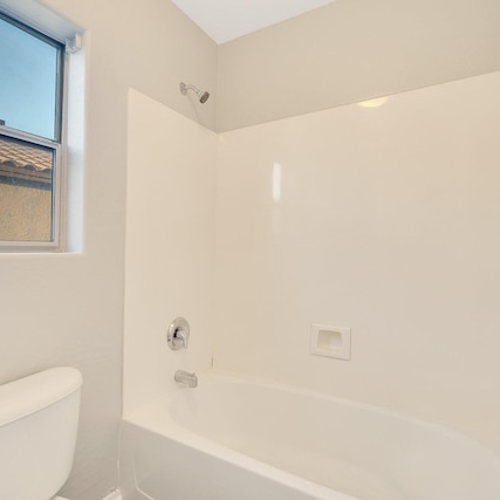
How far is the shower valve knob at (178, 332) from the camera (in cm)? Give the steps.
Opposite edges: (179, 317), (176, 351)
Physical size ≈ 18.3 cm
Size in pixels = √((179 − 176)² + (351 − 317)²) = 34 px
Focal length ≈ 320 px
Distance from the camera = focal length × physical size / size in pixels = 320 × 18.3 / 34 = 172.2 cm
